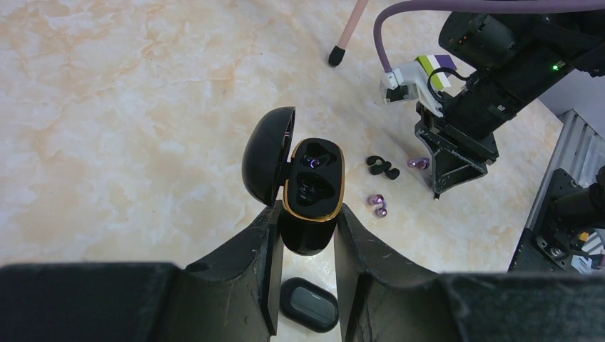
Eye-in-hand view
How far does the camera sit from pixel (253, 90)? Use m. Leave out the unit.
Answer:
0.394
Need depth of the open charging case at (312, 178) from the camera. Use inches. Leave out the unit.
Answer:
4.7
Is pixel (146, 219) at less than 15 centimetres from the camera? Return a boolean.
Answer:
false
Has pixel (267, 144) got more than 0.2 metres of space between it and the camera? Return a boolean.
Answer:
false
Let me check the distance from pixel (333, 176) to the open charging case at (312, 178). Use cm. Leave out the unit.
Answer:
0.9
